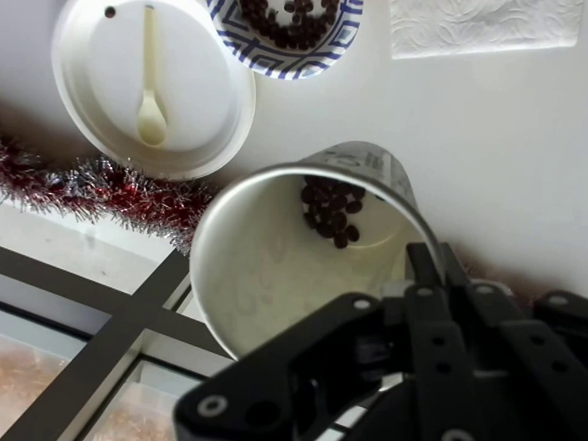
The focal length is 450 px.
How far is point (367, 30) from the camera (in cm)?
45.9
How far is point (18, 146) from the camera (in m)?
0.544
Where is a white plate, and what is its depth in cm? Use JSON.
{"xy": [203, 80], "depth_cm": 49.9}
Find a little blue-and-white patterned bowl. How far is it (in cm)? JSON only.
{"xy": [280, 63], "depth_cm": 45.8}
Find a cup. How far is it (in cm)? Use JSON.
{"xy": [269, 270], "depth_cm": 20.5}
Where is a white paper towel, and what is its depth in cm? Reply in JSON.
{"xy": [437, 26], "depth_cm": 45.0}
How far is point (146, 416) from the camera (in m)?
0.639
